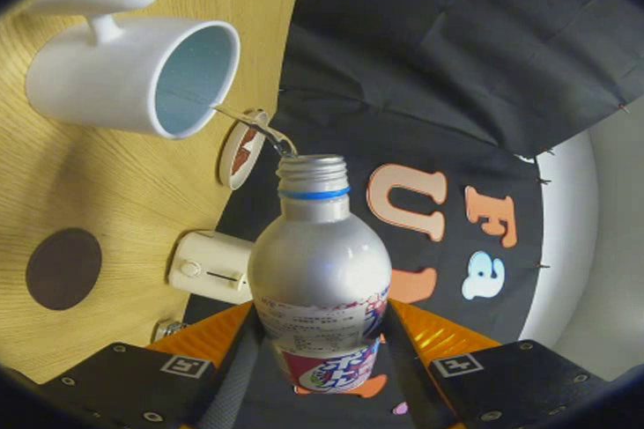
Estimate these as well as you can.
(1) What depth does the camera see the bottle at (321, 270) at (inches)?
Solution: 4.0
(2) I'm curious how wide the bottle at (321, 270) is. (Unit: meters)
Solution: 0.058
